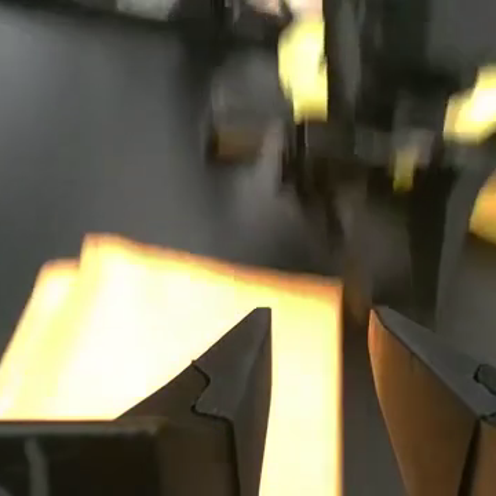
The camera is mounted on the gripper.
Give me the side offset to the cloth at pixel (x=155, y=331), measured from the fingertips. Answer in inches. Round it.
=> 3 inches to the left
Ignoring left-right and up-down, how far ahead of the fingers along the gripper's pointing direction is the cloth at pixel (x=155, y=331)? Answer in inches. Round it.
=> 4 inches
